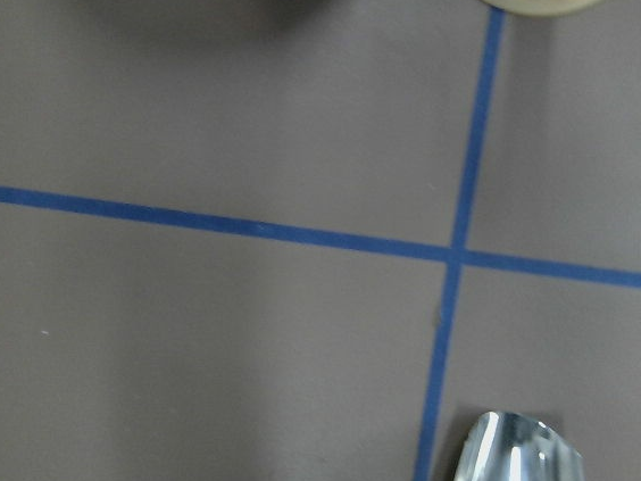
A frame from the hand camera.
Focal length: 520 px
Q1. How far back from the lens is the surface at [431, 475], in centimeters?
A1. Roughly 34.0 cm from the viewpoint.

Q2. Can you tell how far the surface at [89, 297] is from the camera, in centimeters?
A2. The surface at [89, 297] sits about 33.1 cm away.

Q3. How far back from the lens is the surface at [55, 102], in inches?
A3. About 13.0 in.

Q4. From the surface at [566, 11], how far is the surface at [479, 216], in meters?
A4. approx 0.144 m

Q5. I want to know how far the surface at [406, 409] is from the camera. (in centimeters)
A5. 33.9 cm or so.

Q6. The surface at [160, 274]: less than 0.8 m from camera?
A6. Yes.

